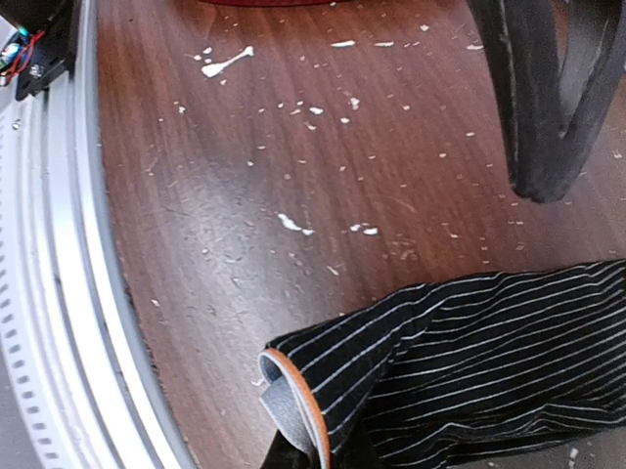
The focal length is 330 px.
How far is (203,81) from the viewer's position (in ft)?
0.56

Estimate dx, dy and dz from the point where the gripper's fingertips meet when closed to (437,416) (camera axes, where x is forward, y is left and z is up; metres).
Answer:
(0.022, -0.047, -0.020)

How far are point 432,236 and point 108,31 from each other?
275 millimetres

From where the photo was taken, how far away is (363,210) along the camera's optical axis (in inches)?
5.85

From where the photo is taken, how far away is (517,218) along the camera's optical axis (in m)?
0.14

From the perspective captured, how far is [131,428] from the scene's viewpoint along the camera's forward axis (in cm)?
14.1

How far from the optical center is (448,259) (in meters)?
0.14

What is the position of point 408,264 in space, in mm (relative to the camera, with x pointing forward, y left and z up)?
(143, -40, -14)

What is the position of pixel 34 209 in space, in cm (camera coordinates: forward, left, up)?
(17.1, 19.4, 1.6)

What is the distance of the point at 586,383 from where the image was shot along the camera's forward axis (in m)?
0.11

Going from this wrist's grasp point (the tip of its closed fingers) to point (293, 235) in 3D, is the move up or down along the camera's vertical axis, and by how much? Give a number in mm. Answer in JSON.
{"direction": "up", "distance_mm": 53}

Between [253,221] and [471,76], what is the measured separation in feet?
0.46

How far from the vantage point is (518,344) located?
4.85 inches

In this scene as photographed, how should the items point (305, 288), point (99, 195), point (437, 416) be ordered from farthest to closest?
1. point (99, 195)
2. point (305, 288)
3. point (437, 416)

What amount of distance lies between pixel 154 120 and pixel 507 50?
0.606 ft

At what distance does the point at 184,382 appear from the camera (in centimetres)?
14.4

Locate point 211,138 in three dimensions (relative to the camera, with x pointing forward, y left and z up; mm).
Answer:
(164, 55, 49)

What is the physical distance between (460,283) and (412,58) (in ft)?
0.40

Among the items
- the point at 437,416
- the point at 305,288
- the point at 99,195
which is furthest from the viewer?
the point at 99,195

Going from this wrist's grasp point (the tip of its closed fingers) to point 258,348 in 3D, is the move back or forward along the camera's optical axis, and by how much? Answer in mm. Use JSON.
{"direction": "forward", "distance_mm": 51}

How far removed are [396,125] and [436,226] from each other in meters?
0.05

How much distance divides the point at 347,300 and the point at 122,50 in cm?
22.6

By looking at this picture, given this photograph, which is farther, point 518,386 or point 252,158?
point 252,158

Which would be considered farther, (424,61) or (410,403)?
(424,61)

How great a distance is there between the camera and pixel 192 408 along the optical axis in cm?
14.1

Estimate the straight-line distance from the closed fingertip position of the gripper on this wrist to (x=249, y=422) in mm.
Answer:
67
